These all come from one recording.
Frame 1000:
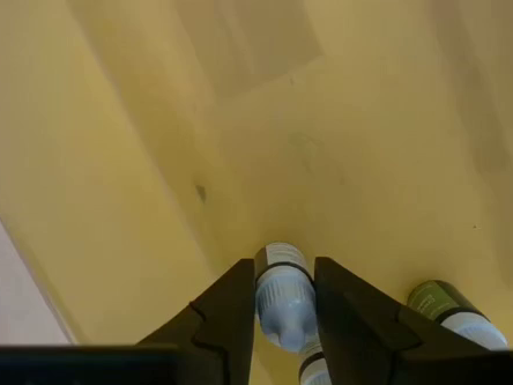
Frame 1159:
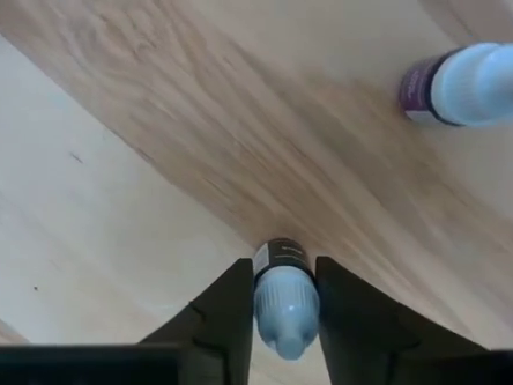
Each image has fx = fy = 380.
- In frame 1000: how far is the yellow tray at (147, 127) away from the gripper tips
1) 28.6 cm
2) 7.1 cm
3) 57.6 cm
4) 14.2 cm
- 2
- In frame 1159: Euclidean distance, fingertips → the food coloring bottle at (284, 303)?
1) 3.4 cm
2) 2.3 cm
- 2
